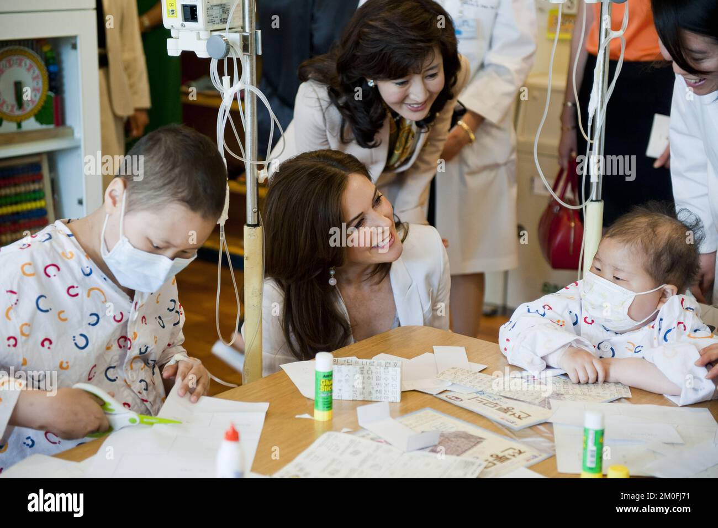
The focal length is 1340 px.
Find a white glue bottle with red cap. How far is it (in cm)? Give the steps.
Location: (230, 456)
Endpoints: (230, 477), (231, 424)
Apparent size = √((231 - 230)² + (477 - 424)²) = 53 px
Real size ≈ 6.8 cm
Distance = focal length × real size / apparent size = 1340 × 6.8 / 53 = 171.9 cm
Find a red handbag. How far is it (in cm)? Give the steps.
Location: (561, 224)
Endpoints: (559, 268), (571, 160)
Apparent size = √((571 - 559)² + (268 - 160)²) = 109 px
Real size ≈ 26.3 cm
Distance = focal length × real size / apparent size = 1340 × 26.3 / 109 = 323.3 cm
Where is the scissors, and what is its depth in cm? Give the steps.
Location: (120, 412)
Endpoints: (72, 387), (180, 423)
Apparent size = √((180 - 72)² + (423 - 387)²) = 114 px
Real size ≈ 15.7 cm
Distance = focal length × real size / apparent size = 1340 × 15.7 / 114 = 184.5 cm
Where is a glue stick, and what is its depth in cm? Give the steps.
Location: (323, 386)
Endpoints: (322, 421), (323, 352)
Apparent size = √((323 - 322)² + (421 - 352)²) = 69 px
Real size ≈ 9.8 cm
Distance = focal length × real size / apparent size = 1340 × 9.8 / 69 = 190.3 cm
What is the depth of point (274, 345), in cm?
232.4
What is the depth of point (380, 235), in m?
2.335
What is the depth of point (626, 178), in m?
3.336
